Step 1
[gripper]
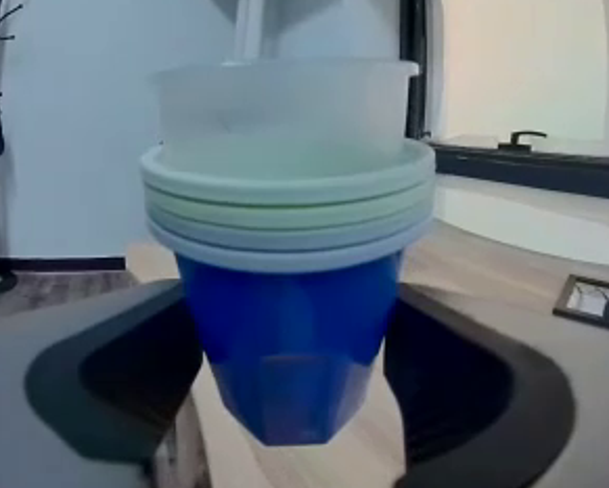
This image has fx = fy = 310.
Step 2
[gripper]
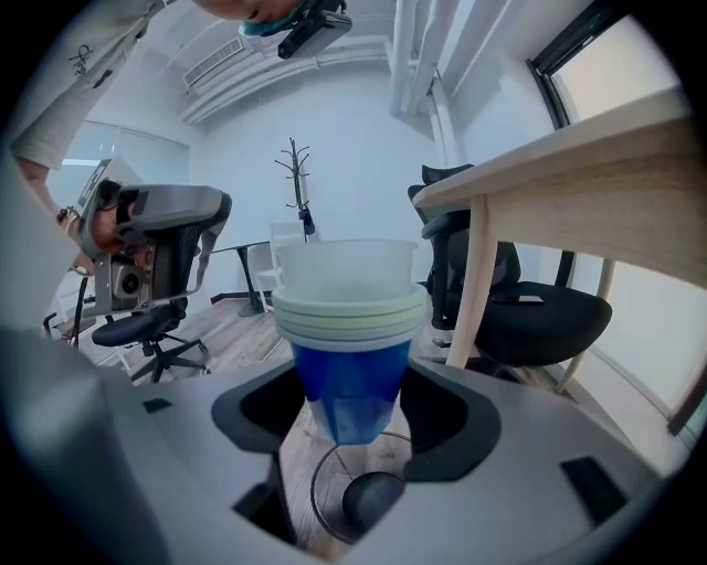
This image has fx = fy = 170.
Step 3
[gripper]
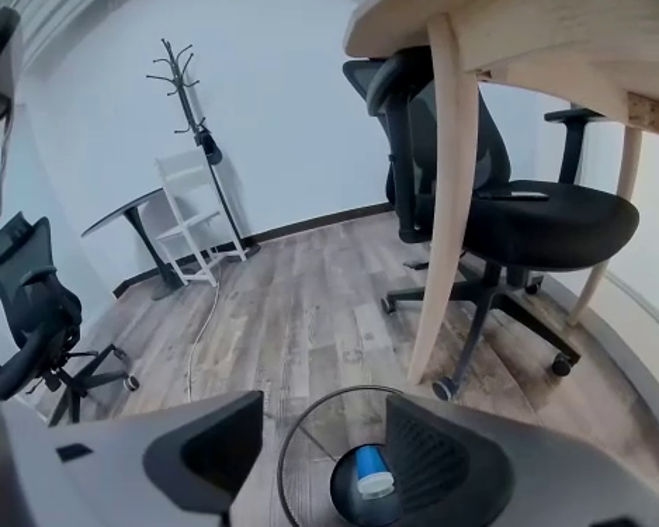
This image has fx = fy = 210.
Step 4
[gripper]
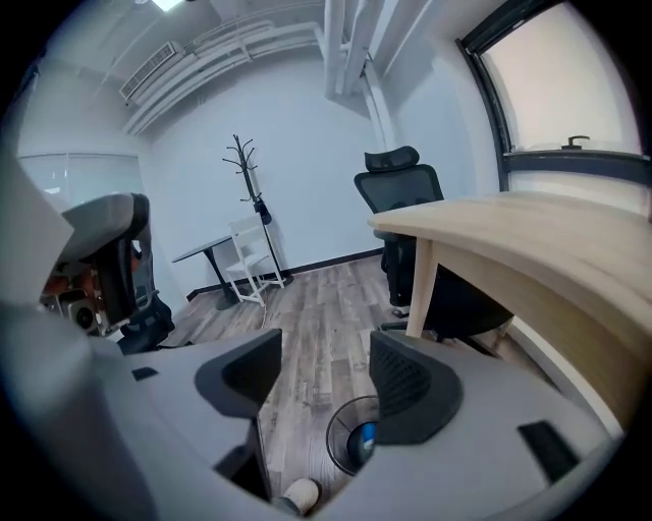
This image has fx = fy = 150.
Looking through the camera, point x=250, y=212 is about 65.1 inches away.
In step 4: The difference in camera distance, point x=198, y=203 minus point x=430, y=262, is 51.0 inches.
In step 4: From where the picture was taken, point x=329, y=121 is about 53.8 inches away.
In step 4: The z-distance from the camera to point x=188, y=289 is 78.7 inches.
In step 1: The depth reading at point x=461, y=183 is 43.6 inches.
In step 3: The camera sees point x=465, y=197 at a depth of 9.2 inches.
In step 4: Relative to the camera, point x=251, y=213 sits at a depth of 65.3 inches.
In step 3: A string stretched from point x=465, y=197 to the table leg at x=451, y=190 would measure 0.8 inches.
